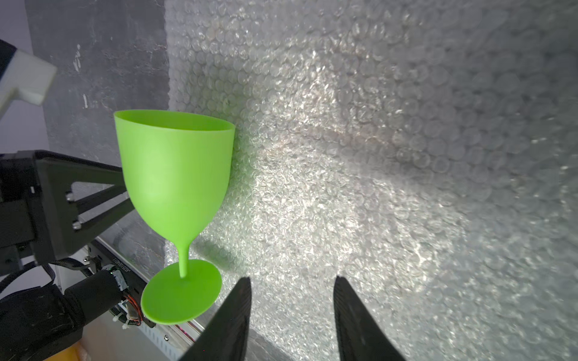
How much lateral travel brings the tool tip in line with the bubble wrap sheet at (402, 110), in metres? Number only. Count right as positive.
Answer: +0.072
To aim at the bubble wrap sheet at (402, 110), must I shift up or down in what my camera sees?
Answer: up
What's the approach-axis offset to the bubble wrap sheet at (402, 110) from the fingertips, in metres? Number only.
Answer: 0.075
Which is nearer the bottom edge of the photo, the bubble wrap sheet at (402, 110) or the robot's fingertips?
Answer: the robot's fingertips
